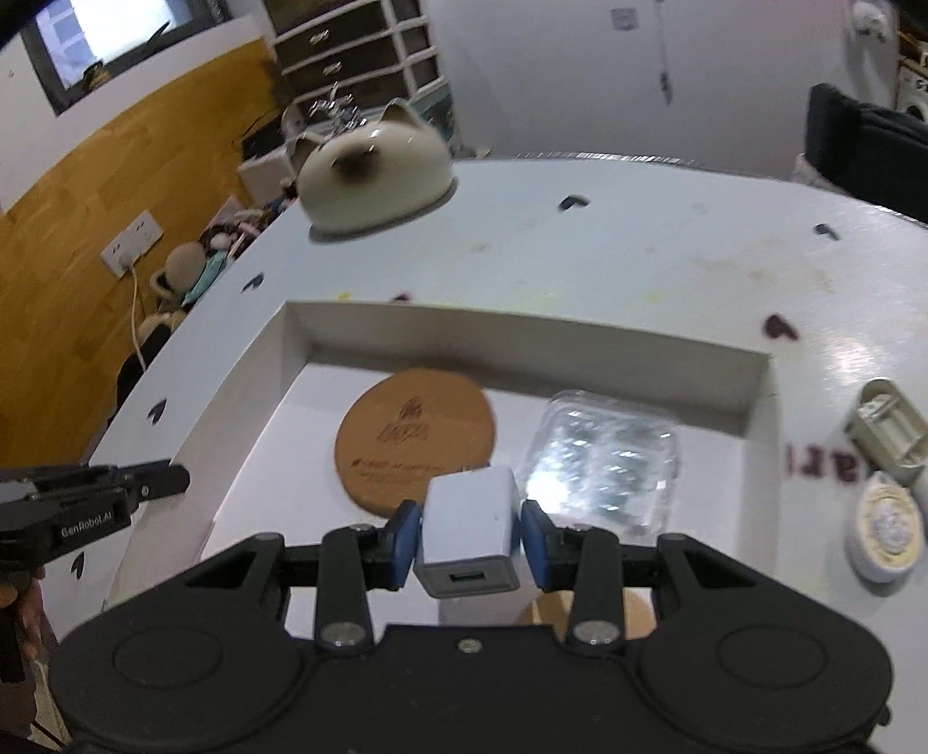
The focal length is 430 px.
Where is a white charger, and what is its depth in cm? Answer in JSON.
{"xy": [468, 543], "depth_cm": 11.8}
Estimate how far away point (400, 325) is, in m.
0.266
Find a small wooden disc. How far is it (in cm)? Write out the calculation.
Pixel: (420, 425)
Endpoints: (340, 479), (482, 393)
Size in the image = sqrt((482 - 340)**2 + (479 - 393)**2) = 166 px
Physical size ~ 9.6 cm
Depth = focal length * physical size / size in the image = 430 * 9.6 / 166 = 24.9 cm
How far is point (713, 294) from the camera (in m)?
0.268
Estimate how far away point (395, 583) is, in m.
0.093
